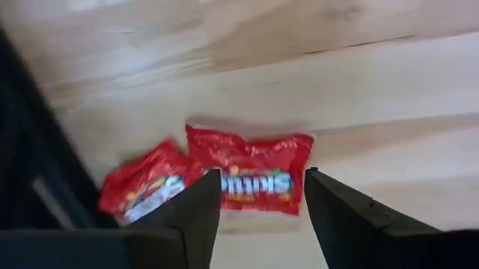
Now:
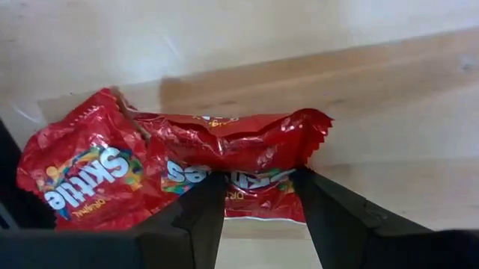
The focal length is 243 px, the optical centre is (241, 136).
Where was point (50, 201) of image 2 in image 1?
[128, 217]
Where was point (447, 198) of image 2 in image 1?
[380, 201]
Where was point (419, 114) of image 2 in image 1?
[364, 159]
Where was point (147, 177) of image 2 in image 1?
hidden
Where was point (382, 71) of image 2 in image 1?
[344, 138]
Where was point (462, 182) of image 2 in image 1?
[387, 192]
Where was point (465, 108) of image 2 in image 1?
[386, 156]
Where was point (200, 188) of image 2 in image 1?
on the gripper
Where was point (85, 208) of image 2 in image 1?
hidden
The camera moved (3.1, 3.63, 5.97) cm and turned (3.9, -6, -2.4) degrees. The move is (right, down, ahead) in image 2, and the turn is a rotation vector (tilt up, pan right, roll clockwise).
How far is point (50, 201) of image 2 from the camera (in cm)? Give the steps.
Match in image 1: (128, 217)
Lens distortion: small
Without the rotation = (128, 217) rotated by (-3.9, 6, 2.4) degrees = (152, 228)
Disparity in x = 152 - 50 = 102 px
Pixels from centre = 152 - 241 = -89 px
Depth = (focal length * move right - pixels from centre * move ahead) / disparity = (243 * 3.1 - (-89) * 5.97) / 102 = (753.3 - (-531.33)) / 102 = 1284.63 / 102 = 12.6 cm
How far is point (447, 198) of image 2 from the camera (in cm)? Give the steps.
Match in image 1: (380, 201)
Lens distortion: small
Without the rotation = (380, 201) rotated by (-3.9, 6, 2.4) degrees = (416, 231)
Disparity in y = 231 - 198 = 33 px
Pixels from centre = 231 - 136 = 95 px
Depth = (focal length * move down - pixels from centre * move ahead) / disparity = (243 * 3.63 - 95 * 5.97) / 33 = (882.09 - 567.15) / 33 = 314.94 / 33 = 9.5 cm
